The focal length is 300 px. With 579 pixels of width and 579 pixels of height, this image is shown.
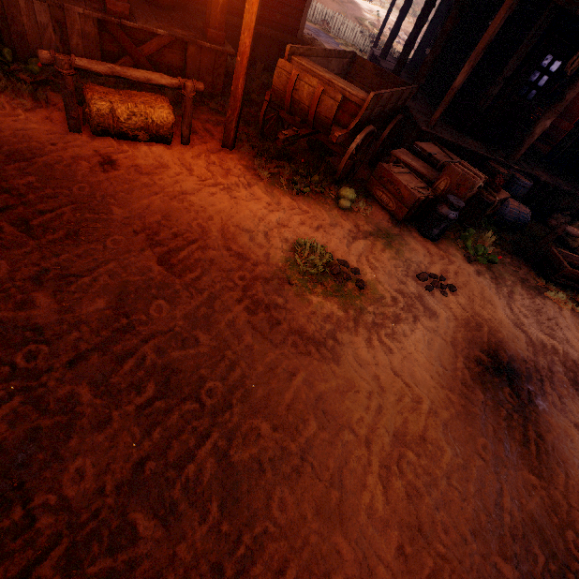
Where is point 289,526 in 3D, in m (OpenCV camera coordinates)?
(0.00, 1.69, 2.15)

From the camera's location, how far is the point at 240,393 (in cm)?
262

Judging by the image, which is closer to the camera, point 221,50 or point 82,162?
point 82,162

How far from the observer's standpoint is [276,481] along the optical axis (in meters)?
2.30

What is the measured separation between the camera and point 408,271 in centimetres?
472

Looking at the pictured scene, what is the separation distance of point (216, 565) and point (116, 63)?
7.38 m

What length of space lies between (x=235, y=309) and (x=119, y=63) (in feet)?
18.1

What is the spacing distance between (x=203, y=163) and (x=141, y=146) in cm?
92

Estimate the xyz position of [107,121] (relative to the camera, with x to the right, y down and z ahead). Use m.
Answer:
(-2.60, -2.40, 4.25)

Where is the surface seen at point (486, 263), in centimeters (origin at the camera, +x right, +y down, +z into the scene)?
(375, -49, 571)

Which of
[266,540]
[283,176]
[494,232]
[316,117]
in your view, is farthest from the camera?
[494,232]

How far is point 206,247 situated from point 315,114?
2.69m

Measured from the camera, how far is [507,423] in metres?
3.41

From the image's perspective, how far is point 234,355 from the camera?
2.84 m

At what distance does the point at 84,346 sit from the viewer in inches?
97.1

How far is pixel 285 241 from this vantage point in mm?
4212

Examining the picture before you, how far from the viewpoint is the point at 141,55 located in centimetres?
546

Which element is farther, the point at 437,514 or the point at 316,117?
the point at 316,117

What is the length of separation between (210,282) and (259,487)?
2.00 m

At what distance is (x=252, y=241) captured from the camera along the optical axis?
13.1 ft

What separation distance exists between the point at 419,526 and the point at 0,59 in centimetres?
739

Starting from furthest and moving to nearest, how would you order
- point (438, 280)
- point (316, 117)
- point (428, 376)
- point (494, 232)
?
point (494, 232)
point (438, 280)
point (316, 117)
point (428, 376)

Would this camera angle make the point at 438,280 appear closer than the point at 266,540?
No
